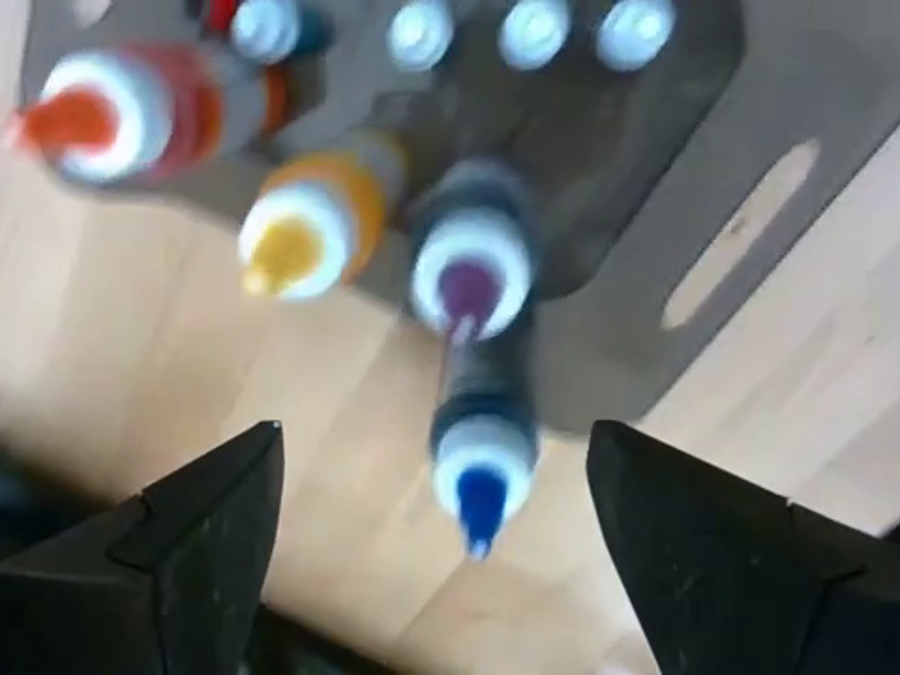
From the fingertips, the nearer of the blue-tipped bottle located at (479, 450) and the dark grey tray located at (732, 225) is the blue-tipped bottle.
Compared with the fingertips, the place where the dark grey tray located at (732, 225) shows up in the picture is higher.
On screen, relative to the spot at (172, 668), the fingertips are higher.
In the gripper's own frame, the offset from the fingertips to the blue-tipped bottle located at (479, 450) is 2.3 cm to the right, 3.2 cm down and 5.5 cm forward.
